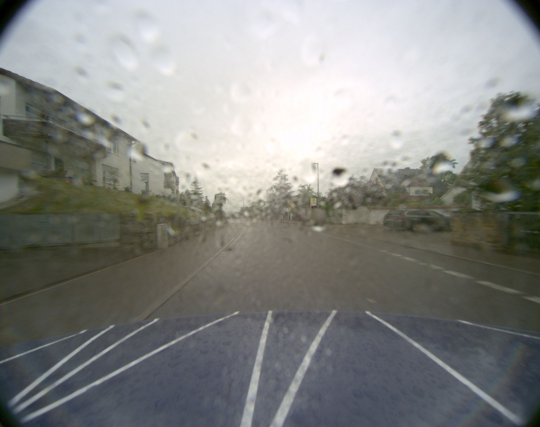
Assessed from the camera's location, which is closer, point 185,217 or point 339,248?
point 339,248

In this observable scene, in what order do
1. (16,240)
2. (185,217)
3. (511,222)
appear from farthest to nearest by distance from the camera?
1. (185,217)
2. (511,222)
3. (16,240)

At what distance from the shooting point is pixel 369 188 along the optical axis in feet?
59.8

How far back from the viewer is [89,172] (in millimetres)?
14977

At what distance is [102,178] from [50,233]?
1131 centimetres

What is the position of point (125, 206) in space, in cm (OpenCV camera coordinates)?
(-760, -46, 988)

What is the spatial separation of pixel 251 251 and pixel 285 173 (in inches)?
1861

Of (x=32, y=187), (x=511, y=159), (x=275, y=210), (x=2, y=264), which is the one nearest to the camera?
(x=2, y=264)

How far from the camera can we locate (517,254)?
5958 mm

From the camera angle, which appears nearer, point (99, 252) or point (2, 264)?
point (2, 264)

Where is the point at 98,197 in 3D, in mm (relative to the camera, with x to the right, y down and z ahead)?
(-9089, -928, 9992)

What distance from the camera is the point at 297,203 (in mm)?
31689

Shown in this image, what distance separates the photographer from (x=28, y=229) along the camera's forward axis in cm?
593

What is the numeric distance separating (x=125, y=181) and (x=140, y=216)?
45.5 feet

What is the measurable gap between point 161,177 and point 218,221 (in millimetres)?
18254

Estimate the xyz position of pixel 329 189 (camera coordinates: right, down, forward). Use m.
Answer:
(7.07, -3.12, 22.86)

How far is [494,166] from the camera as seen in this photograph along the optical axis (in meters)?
6.67

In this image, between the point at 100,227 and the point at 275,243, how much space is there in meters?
7.57

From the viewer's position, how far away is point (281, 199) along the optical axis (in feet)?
178

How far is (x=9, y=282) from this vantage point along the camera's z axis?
408 cm

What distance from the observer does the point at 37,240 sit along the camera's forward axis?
6.03 meters

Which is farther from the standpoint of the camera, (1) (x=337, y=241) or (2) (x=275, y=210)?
(2) (x=275, y=210)

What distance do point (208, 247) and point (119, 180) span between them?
14.2 meters
